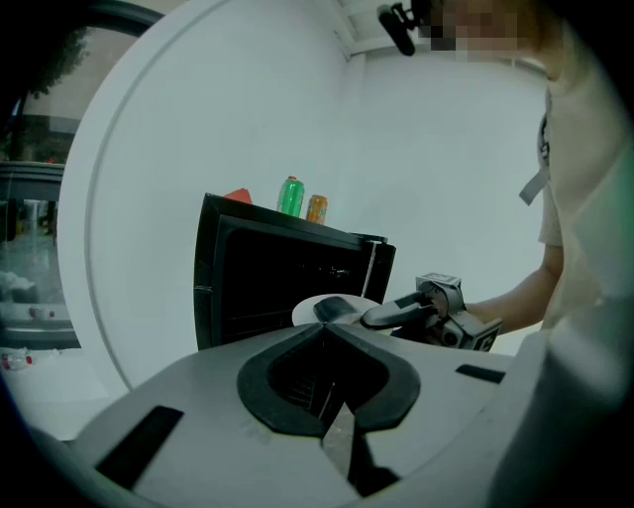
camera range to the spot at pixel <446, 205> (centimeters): 54
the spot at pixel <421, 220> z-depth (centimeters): 60
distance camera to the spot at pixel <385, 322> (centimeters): 18
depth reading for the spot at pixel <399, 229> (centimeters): 65
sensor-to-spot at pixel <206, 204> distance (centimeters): 14
